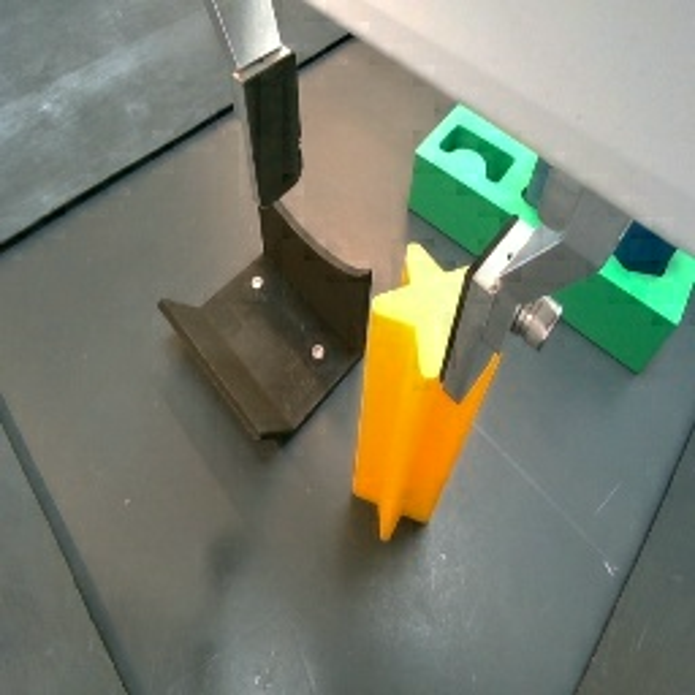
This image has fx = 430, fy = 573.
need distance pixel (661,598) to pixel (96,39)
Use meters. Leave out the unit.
0.576
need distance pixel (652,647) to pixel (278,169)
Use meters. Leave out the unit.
0.271
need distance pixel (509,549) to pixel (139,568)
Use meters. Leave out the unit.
0.239
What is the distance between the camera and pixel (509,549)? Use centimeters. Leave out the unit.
27.8
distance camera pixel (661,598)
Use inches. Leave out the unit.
9.6
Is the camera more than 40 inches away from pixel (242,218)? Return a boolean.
false
